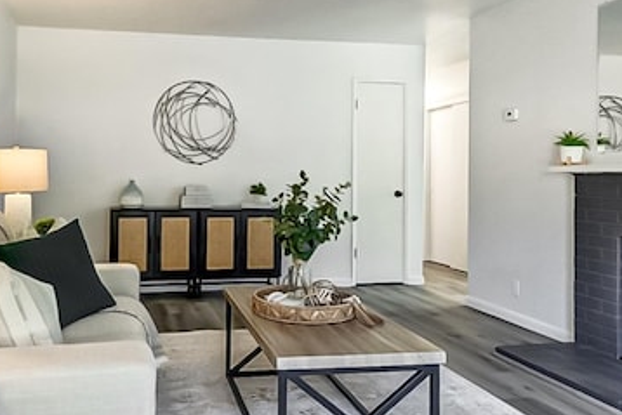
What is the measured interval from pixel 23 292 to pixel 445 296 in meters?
4.53

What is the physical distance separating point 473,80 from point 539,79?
2.98 ft

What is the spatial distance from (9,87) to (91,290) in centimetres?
332

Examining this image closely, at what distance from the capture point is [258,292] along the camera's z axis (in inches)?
123

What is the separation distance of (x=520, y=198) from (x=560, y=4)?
1334 millimetres

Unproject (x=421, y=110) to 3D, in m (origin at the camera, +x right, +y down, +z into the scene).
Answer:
(1.10, -0.97, 6.70)

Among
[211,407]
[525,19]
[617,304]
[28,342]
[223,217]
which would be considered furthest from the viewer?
[223,217]

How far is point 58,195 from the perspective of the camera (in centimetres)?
599

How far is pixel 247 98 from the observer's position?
6.29 m

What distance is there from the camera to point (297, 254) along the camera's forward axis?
110 inches

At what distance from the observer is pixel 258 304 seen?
2.83 m

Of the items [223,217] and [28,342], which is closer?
[28,342]

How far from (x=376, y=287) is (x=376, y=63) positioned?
218 centimetres

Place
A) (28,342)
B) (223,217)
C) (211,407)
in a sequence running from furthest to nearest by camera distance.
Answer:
(223,217) → (211,407) → (28,342)

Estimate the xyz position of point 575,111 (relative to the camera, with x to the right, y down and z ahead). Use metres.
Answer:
(1.65, -0.60, 4.19)

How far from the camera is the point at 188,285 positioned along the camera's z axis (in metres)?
5.94

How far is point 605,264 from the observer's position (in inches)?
153

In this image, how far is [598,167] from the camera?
390 centimetres

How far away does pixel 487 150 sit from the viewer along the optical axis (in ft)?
17.1

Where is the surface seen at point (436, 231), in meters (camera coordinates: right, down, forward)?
(1.62, 0.31, 8.70)

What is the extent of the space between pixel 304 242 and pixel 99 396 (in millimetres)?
1245

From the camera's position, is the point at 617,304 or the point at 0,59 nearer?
the point at 617,304

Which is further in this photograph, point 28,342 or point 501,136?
point 501,136
